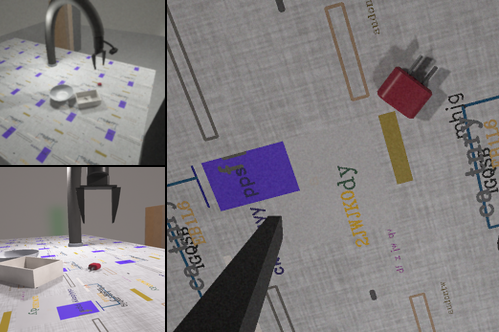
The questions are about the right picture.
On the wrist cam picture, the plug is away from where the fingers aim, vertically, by 1.3 centimetres up.
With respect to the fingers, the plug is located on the right.
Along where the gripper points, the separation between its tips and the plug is 12.2 centimetres.
